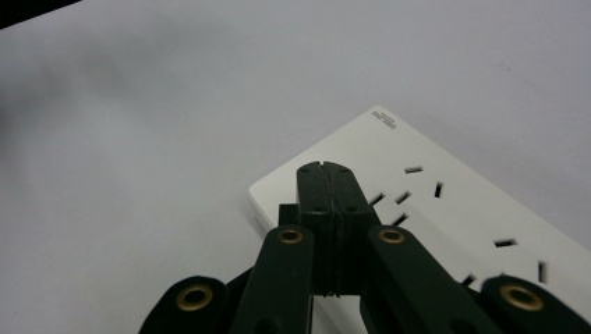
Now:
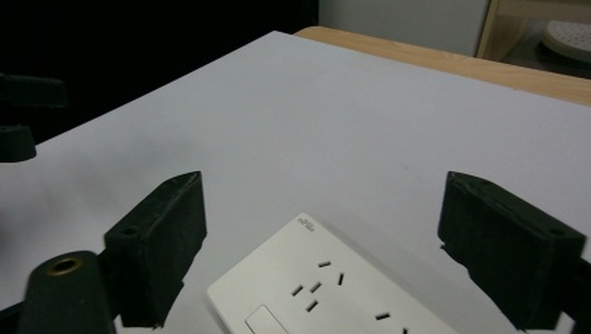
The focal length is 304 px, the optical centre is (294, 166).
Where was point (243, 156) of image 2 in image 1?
[286, 43]
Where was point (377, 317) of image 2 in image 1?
[496, 244]
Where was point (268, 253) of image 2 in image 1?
[332, 151]
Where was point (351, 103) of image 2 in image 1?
out of view
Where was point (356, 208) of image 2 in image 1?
[439, 111]
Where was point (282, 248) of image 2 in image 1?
[351, 146]
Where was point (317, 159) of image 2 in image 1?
[383, 52]
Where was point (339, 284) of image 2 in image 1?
[436, 196]
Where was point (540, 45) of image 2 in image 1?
out of view
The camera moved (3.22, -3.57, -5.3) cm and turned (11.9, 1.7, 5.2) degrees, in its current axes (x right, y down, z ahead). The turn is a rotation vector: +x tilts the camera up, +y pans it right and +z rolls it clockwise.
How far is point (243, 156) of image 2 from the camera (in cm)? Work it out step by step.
In image 1: (286, 43)
Lens distortion: small
With the camera's turn undone = (286, 43) rotated by (-11.9, -1.7, -5.2) degrees = (270, 113)
Parallax in y = 113 - 156 = -43 px
Pixels from centre = 113 - 166 = -53 px
Depth = (focal length * move down - pixels from centre * move ahead) / parallax = (304 * (-3.57) - (-53) * (-5.3)) / (-43) = (-1085.28 - 280.9) / (-43) = -1366.18 / (-43) = 31.8 cm
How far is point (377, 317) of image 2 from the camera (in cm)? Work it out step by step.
In image 1: (496, 244)
Lens distortion: small
With the camera's turn undone = (496, 244) rotated by (-11.9, -1.7, -5.2) degrees = (507, 294)
Parallax in x = 507 - 377 = 130 px
Pixels from centre = 507 - 294 = 213 px
Depth = (focal length * move right - pixels from centre * move ahead) / parallax = (304 * 3.22 - 213 * (-5.3)) / 130 = (978.88 - (-1128.9)) / 130 = 2107.78 / 130 = 16.2 cm
